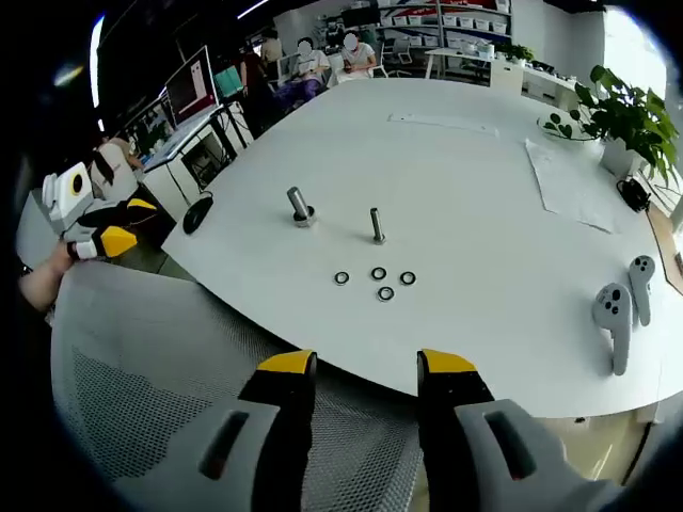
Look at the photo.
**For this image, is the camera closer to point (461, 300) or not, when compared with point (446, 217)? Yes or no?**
Yes.

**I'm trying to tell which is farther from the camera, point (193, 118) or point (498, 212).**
Point (193, 118).

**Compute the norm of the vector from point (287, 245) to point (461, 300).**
10 inches.

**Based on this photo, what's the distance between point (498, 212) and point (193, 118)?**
38 inches.

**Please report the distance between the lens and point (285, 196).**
16 inches.

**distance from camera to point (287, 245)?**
13 inches.

